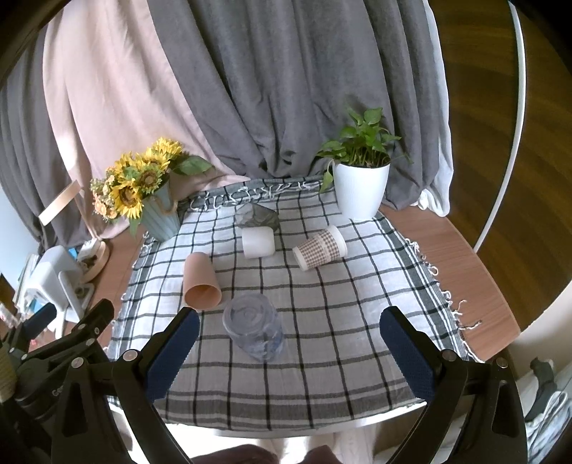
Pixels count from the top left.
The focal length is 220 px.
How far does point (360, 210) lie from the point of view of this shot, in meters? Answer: About 0.537 metres
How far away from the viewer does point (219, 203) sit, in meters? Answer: About 0.693 metres
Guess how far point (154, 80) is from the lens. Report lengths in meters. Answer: About 0.397 metres
